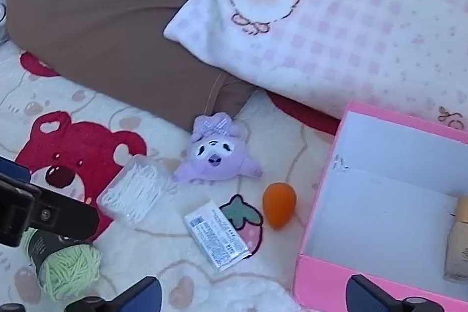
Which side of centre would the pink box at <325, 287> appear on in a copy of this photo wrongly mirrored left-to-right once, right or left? left
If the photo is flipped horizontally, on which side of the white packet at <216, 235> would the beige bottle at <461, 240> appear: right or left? left
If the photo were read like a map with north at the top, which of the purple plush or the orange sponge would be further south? the orange sponge
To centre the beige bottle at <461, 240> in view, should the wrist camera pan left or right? right
